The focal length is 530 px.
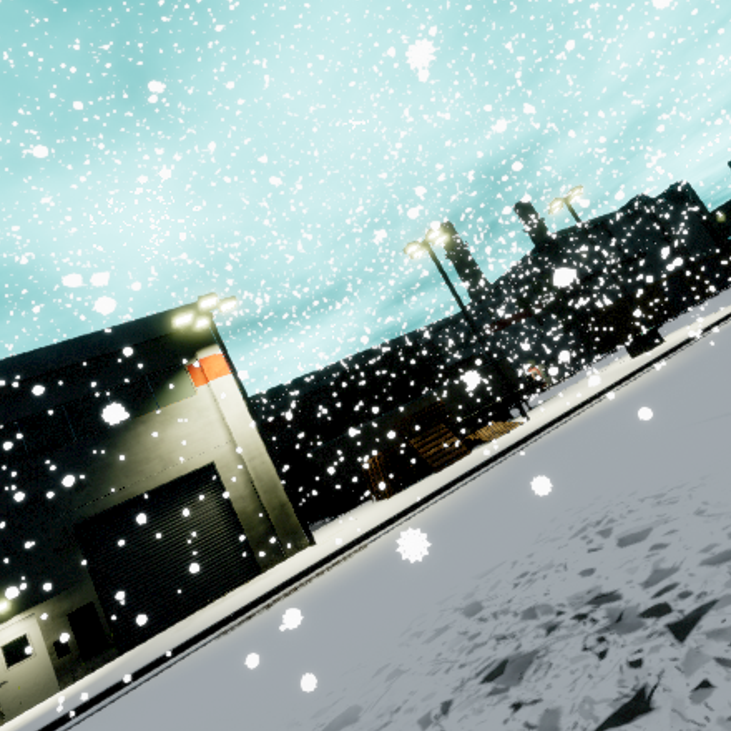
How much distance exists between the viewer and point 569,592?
5174mm

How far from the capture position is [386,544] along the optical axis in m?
13.4

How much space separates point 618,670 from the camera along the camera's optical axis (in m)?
3.61

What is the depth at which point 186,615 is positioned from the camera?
19.1 metres

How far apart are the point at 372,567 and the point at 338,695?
5.81 meters

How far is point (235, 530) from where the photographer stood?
2058 centimetres

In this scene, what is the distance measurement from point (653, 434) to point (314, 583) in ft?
27.6

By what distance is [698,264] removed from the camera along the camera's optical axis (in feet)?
240

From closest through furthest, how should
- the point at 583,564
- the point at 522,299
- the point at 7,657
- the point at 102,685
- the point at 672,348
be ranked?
the point at 583,564 < the point at 102,685 < the point at 7,657 < the point at 672,348 < the point at 522,299

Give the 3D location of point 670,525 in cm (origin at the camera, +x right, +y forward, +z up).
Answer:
(309, 543, -161)

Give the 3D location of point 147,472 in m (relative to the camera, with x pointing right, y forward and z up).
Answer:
(-8.02, 19.91, -3.91)

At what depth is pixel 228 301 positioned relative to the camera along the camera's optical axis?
68.7ft

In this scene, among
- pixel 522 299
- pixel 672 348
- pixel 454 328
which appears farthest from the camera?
pixel 522 299

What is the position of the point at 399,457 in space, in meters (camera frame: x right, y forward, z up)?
(1.51, 23.55, -4.00)

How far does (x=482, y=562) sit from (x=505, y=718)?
3953mm

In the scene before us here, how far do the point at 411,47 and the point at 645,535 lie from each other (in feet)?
16.9

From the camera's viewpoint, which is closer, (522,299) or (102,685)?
(102,685)

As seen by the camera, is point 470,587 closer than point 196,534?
Yes

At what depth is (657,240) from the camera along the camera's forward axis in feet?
236

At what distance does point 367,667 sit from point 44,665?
16.1 meters

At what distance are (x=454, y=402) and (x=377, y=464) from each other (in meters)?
12.0

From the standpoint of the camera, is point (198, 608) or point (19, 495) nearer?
point (19, 495)

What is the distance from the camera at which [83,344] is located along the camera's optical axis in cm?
2038
